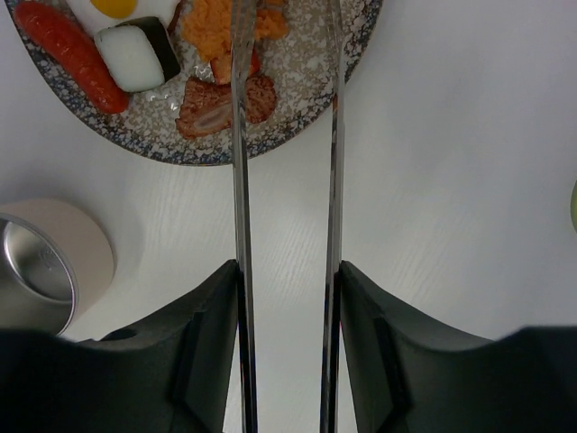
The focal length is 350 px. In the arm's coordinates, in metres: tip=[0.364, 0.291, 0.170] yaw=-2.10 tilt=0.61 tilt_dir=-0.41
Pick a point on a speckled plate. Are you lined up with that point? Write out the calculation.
Speckled plate: at (295, 60)
Where the gripper would land if lowered vertically: (304, 195)
Error right in the image ~ -0.007 m
Error up in the image ~ 0.105 m
Image right, in the arm's axes = (cos(yaw), sin(yaw)) = (cos(-2.10), sin(-2.10)) = (-0.505, -0.863)
Image up, in the arm's axes = (-sin(yaw), cos(yaw)) = (0.863, -0.505)
Move = error right * image right + error up * image up = -0.007 * (-0.505, -0.863) + 0.105 * (0.863, -0.505) = (0.094, -0.047) m
New position = tip + move = (0.364, 0.291) + (0.094, -0.047) = (0.458, 0.244) m
Length of the move = sqrt(0.094**2 + (-0.047)**2) = 0.105 m
Lined up (within 0.02 m)? 0.105 >= 0.02, so no
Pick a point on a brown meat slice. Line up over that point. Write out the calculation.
Brown meat slice: at (207, 107)
Where the gripper would land if lowered vertically: (304, 195)
Error right in the image ~ -0.072 m
Error up in the image ~ 0.071 m
Image right, in the arm's axes = (cos(yaw), sin(yaw)) = (cos(-2.10), sin(-2.10)) = (-0.505, -0.863)
Image up, in the arm's axes = (-sin(yaw), cos(yaw)) = (0.863, -0.505)
Move = error right * image right + error up * image up = -0.072 * (-0.505, -0.863) + 0.071 * (0.863, -0.505) = (0.098, 0.026) m
New position = tip + move = (0.364, 0.291) + (0.098, 0.026) = (0.462, 0.317) m
Length of the move = sqrt(0.098**2 + 0.026**2) = 0.101 m
Lined up to begin with (within 0.02 m)? 0.101 >= 0.02, so no
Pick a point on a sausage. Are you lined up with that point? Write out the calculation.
Sausage: at (47, 26)
Where the gripper would land if lowered vertically: (304, 195)
Error right in the image ~ -0.176 m
Error up in the image ~ 0.125 m
Image right, in the arm's axes = (cos(yaw), sin(yaw)) = (cos(-2.10), sin(-2.10)) = (-0.505, -0.863)
Image up, in the arm's axes = (-sin(yaw), cos(yaw)) = (0.863, -0.505)
Move = error right * image right + error up * image up = -0.176 * (-0.505, -0.863) + 0.125 * (0.863, -0.505) = (0.197, 0.089) m
New position = tip + move = (0.364, 0.291) + (0.197, 0.089) = (0.561, 0.380) m
Length of the move = sqrt(0.197**2 + 0.089**2) = 0.216 m
Lined up (within 0.02 m)? 0.216 >= 0.02, so no
